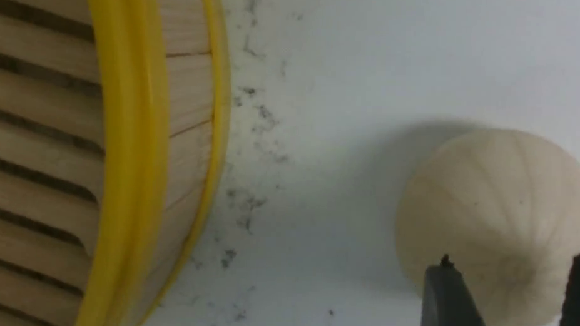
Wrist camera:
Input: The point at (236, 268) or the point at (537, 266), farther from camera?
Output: The point at (236, 268) is more distant.
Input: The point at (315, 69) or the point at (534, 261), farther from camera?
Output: The point at (315, 69) is more distant.
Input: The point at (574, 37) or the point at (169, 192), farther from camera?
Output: The point at (574, 37) is more distant.
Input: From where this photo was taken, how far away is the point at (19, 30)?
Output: Its depth is about 15cm.
